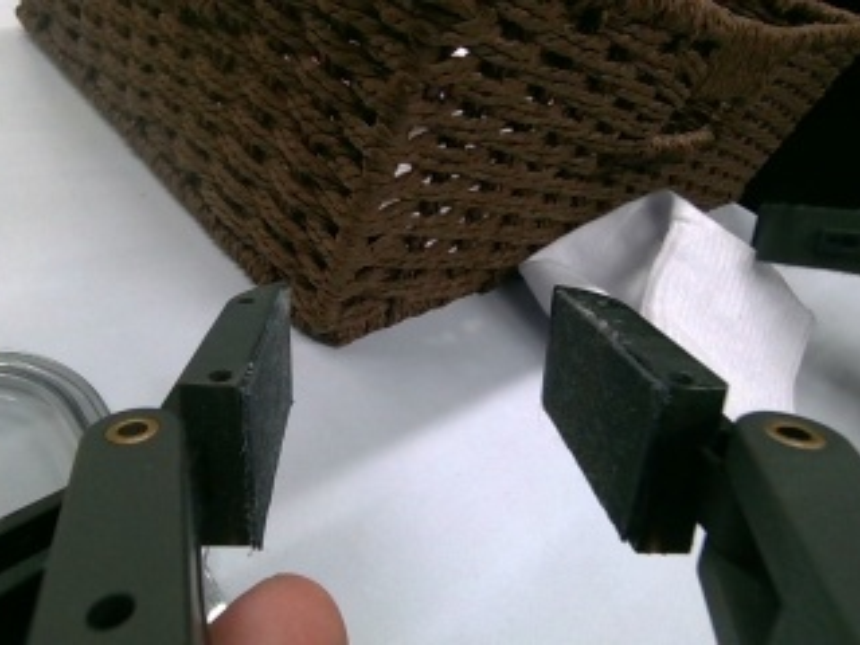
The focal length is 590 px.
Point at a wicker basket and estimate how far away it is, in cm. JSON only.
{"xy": [385, 141], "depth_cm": 13.9}
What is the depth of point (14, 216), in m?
0.193
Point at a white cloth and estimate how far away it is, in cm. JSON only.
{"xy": [665, 256], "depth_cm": 22.7}
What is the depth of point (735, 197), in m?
0.392
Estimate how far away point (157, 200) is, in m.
0.222
